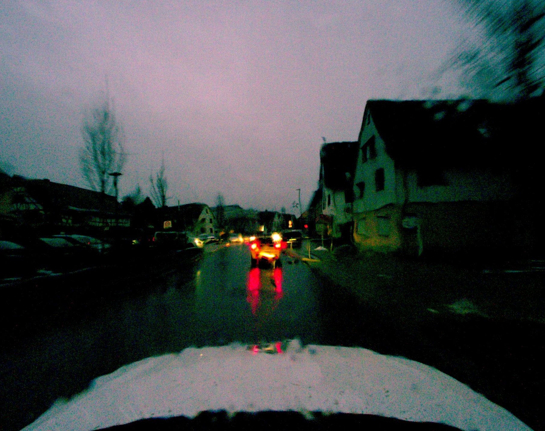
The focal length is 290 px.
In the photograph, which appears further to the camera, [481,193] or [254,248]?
[481,193]

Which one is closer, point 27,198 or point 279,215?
point 27,198

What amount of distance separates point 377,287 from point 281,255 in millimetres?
7564

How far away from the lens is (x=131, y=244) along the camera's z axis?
13.2 meters

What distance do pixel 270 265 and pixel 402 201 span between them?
7.94 metres

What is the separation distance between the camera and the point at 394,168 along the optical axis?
1613 cm

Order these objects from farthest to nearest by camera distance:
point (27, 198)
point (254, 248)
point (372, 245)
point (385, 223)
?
1. point (27, 198)
2. point (372, 245)
3. point (385, 223)
4. point (254, 248)

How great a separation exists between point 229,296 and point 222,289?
958 millimetres

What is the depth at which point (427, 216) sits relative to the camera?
1606cm

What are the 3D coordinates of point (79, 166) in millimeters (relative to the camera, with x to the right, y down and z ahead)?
(-6985, -1717, 10541)

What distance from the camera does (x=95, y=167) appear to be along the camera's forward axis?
424 inches

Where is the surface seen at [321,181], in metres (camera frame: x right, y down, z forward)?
(5.94, -4.06, 35.81)

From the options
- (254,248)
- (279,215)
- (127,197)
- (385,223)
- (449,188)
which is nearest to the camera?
(254,248)

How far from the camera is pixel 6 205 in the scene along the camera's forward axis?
25286mm

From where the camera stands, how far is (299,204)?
4943 cm

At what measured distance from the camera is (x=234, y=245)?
173 feet

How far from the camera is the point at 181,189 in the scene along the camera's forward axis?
127 feet

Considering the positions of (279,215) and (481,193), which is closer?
(481,193)

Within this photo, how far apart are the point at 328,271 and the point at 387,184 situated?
8431mm

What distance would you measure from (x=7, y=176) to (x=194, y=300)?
1190 inches

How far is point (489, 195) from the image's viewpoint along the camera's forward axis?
16169 millimetres

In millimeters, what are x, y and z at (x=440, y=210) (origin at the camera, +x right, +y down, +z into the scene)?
(9055, -263, 16089)

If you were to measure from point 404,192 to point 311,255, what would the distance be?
243 inches
